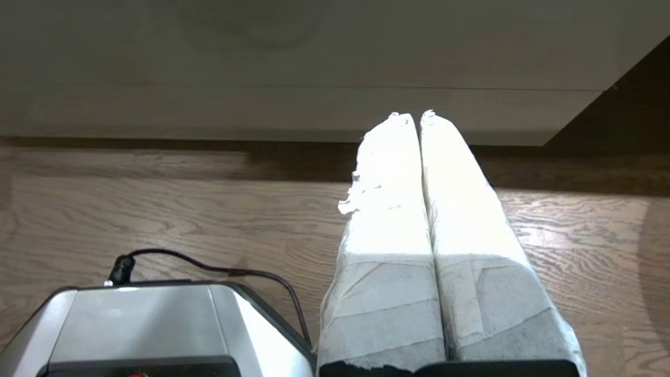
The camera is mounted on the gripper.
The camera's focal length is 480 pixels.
From where the camera stands, is the wooden floor near x=118, y=210 or the spot at x=108, y=40 closer?
=> The spot at x=108, y=40.
Depth to the spot at x=36, y=360, please.
=> 652 mm.
Do you think the spot at x=484, y=96 or the spot at x=567, y=146 is closer to the camera?
=> The spot at x=484, y=96.
distance camera the spot at x=520, y=106
=> 615 mm.
What distance separates the spot at x=137, y=155 from the camera?
=> 967 mm.
Estimate the real-world distance between the wooden floor near x=118, y=210 and the spot at x=567, y=146.
=> 862 mm.
Range to the spot at x=653, y=323?
=> 805 mm.
distance the spot at x=108, y=40 and the spot at x=484, y=96
=> 431 mm.
